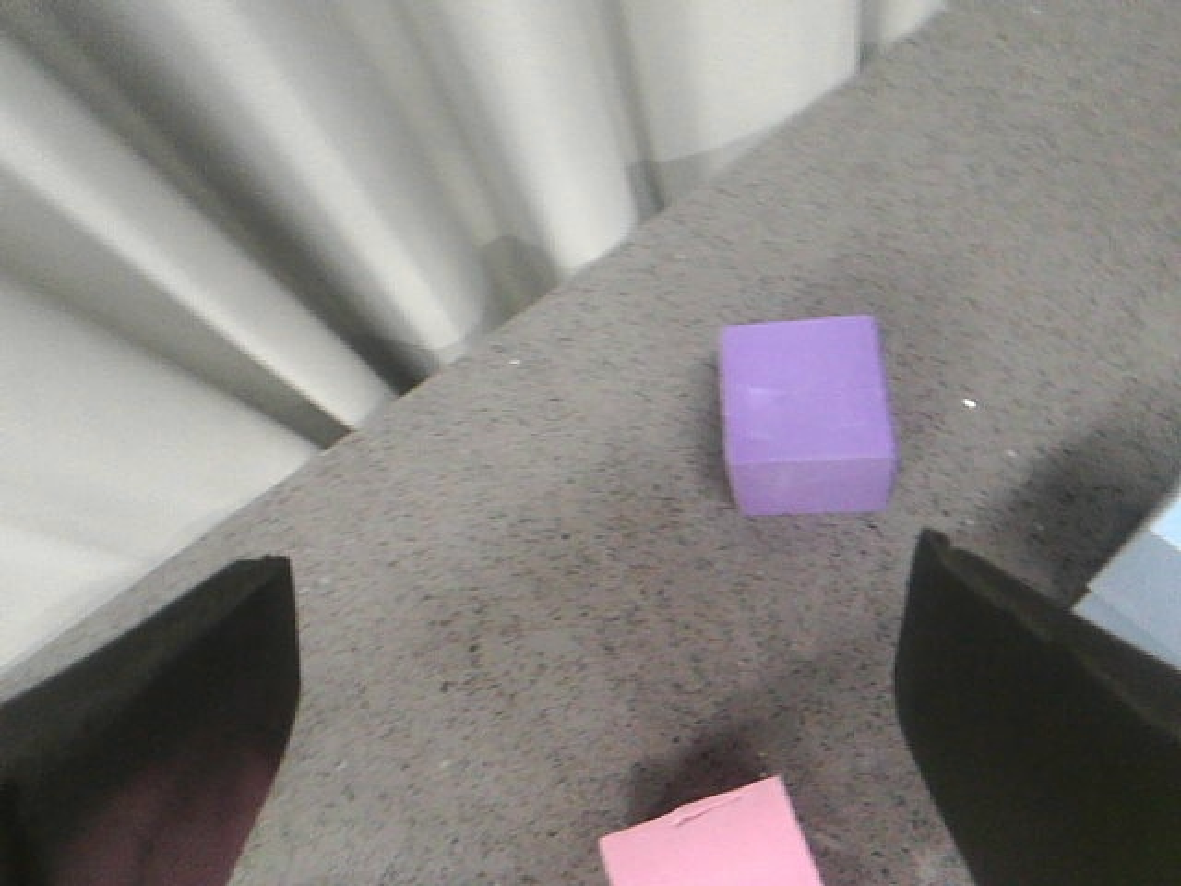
pixel of the pink cube: (x=711, y=842)
